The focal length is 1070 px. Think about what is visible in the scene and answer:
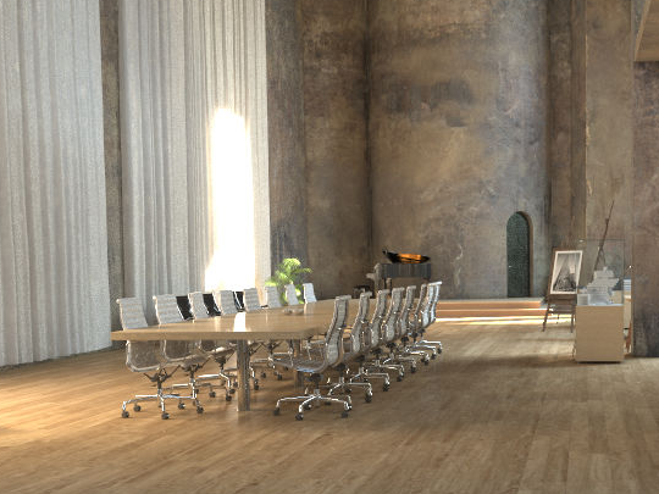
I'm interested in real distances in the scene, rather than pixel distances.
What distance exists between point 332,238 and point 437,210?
309cm

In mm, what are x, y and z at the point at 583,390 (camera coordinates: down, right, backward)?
(1418, 2514, -10379)

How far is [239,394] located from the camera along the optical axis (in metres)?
9.56

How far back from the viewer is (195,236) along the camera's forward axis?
801 inches

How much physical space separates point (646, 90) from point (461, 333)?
6726 mm

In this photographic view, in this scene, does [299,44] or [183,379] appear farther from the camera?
[299,44]

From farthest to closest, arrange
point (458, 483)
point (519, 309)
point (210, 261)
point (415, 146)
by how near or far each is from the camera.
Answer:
point (415, 146) → point (519, 309) → point (210, 261) → point (458, 483)

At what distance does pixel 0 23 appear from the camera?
13.9 m

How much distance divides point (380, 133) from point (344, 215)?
2.40 meters

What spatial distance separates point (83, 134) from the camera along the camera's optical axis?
16098mm

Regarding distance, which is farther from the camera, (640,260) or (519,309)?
(519,309)

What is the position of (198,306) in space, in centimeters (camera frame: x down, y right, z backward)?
(62, -134, -1116)

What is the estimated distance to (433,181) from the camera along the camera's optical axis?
28066 millimetres

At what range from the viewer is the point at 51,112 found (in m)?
15.2

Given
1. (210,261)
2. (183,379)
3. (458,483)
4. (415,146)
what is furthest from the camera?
(415,146)

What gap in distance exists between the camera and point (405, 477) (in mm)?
6346

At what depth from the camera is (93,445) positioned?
7850mm

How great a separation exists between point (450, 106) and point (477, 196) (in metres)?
2.42

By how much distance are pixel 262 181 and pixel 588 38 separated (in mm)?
7977

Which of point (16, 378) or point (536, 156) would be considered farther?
point (536, 156)

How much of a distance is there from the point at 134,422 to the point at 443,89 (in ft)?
66.7

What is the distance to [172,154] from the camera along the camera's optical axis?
19.4 m

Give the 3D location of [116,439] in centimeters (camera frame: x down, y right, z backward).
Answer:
(145, -160, -810)
